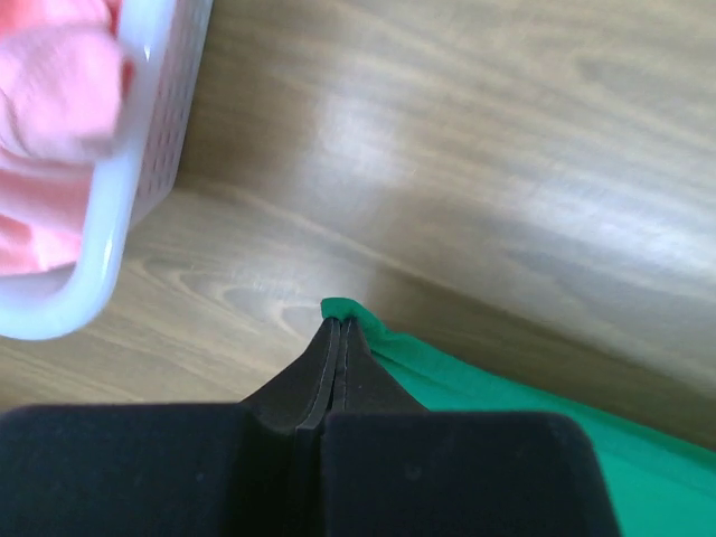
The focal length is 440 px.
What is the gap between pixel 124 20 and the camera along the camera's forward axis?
11.9cm

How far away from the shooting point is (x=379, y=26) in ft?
0.677

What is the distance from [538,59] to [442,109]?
0.159 ft

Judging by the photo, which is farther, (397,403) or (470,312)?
(470,312)

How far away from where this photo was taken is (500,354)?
9.59 inches

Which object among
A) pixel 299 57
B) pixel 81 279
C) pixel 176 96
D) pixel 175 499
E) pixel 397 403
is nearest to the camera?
pixel 175 499

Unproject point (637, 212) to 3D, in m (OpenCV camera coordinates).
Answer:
(0.137, -0.031, 0.215)

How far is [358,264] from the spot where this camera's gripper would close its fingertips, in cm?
9.4

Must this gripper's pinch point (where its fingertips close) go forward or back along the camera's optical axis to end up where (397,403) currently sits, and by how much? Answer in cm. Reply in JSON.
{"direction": "back", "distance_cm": 7.0}

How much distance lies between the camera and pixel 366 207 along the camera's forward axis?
9.08 inches

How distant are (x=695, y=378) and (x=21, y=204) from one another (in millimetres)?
314

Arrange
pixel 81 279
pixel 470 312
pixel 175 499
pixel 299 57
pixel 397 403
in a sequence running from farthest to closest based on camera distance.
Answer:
pixel 470 312
pixel 299 57
pixel 81 279
pixel 397 403
pixel 175 499

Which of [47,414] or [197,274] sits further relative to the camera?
[197,274]

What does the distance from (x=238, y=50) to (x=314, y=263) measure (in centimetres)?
11.4

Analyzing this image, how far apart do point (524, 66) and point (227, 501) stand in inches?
8.76

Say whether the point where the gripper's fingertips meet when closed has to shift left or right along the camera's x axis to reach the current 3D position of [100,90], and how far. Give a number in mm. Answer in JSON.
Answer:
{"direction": "left", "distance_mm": 61}

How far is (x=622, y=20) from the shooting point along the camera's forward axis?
0.194m

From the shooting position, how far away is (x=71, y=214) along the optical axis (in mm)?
146

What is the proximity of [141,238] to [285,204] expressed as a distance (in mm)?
89

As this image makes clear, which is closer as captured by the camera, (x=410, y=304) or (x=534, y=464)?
(x=534, y=464)

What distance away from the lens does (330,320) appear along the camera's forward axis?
0.470 feet

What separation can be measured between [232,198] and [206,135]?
35mm

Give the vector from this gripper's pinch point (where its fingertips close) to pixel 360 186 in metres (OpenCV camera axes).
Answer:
(0.006, -0.064, 0.079)

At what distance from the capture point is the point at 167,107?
0.606 feet

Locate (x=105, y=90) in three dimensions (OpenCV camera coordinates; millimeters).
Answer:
(-66, -47, 112)

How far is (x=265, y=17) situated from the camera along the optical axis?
0.693ft

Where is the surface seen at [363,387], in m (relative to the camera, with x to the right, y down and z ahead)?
(0.000, 0.023, 0.087)
